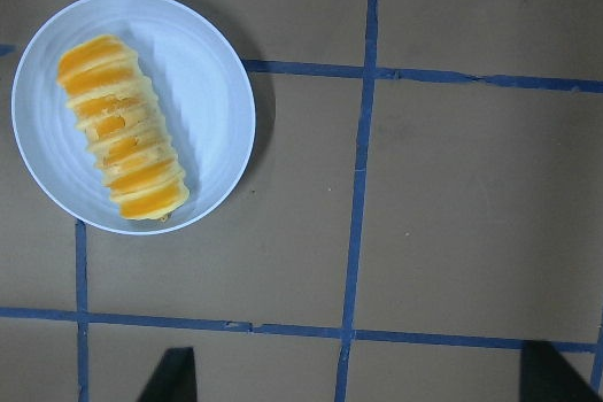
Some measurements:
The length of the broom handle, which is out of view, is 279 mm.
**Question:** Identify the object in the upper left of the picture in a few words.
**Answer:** A white plate with food

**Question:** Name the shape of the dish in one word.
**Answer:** Round

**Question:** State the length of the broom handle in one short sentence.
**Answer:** The broom handle is 279 mm long.

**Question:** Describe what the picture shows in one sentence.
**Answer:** A ridged yellow and orange food item, resembling a pastry, sits on a white plate on a brownish surface marked with a grid of blue lines, with two dark gripper tips at the bottom edge.

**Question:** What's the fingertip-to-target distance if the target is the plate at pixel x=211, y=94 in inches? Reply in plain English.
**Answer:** Looks like 13 in.

